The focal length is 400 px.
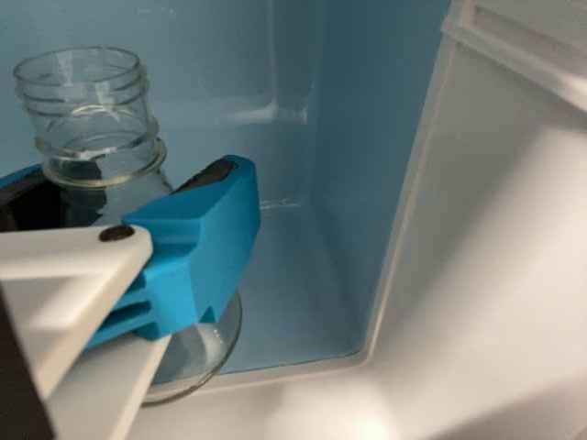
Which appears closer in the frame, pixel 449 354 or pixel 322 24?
pixel 449 354

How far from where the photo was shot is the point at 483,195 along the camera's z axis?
4.25 inches

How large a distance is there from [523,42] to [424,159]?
0.152 feet

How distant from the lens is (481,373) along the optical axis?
4.63 inches

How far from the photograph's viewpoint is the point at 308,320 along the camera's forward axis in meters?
0.213

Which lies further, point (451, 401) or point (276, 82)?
point (276, 82)

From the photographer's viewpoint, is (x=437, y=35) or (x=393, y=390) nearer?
(x=437, y=35)

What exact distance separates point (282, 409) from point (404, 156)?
12.4 cm

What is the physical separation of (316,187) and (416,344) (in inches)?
4.93

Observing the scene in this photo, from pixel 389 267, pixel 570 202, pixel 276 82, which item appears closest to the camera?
pixel 570 202

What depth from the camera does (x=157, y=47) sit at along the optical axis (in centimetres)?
21.9

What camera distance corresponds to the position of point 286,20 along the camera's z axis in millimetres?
223

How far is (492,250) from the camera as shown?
0.107 meters

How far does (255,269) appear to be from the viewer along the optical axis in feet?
0.773

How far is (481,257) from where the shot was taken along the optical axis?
0.111 metres

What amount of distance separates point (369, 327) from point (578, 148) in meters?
0.126

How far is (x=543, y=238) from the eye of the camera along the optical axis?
0.092 metres

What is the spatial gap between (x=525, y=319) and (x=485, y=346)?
19mm

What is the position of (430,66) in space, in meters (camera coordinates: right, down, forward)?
(0.044, -0.048, 0.126)

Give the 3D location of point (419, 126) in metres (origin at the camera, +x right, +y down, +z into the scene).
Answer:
(0.043, -0.031, 0.132)

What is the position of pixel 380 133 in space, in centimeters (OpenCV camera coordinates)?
(3.6, -3.5, 16.1)

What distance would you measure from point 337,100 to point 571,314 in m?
0.147

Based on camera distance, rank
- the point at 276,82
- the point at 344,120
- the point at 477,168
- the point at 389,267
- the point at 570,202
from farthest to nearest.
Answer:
the point at 276,82
the point at 344,120
the point at 389,267
the point at 477,168
the point at 570,202
